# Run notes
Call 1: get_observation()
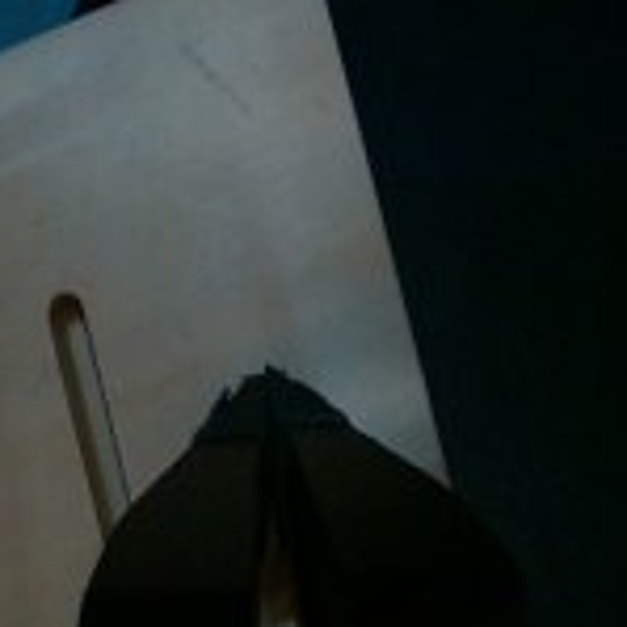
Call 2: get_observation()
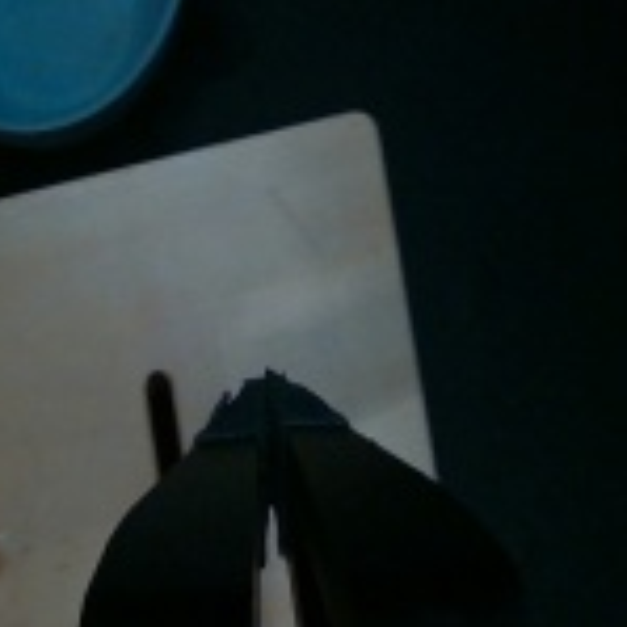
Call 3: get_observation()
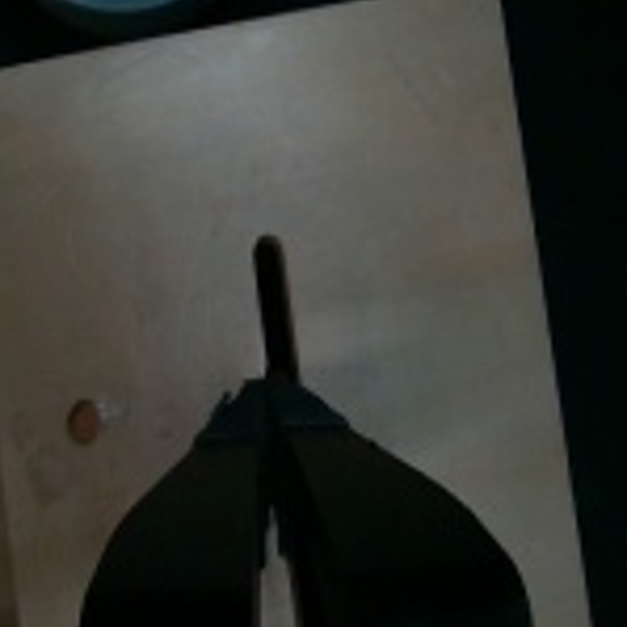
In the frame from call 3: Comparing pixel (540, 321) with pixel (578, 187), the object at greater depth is pixel (578, 187).
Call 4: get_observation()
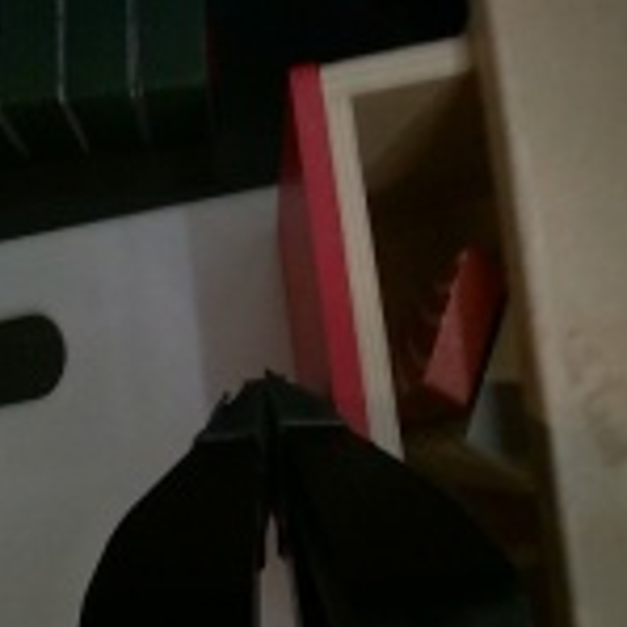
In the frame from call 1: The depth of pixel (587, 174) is 28.1 centimetres.
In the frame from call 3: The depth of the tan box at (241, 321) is 17.4 centimetres.
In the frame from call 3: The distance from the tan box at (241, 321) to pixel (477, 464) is 7.0 centimetres.
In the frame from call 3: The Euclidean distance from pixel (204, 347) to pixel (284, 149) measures 4.6 centimetres.
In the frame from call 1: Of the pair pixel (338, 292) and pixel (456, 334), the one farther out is pixel (456, 334).
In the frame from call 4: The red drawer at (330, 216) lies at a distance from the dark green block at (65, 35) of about 11.5 centimetres.
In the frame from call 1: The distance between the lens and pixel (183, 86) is 14.5 centimetres.
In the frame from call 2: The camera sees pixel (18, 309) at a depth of 17.4 centimetres.
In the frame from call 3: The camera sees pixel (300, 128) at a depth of 18.1 centimetres.
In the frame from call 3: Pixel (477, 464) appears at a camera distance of 18.3 centimetres.
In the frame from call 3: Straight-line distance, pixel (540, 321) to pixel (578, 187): 14.6 centimetres.
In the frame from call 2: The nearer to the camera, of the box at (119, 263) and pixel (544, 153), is the box at (119, 263).
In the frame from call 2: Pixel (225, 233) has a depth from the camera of 18.6 centimetres.
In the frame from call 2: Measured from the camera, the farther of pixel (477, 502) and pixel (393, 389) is pixel (477, 502).
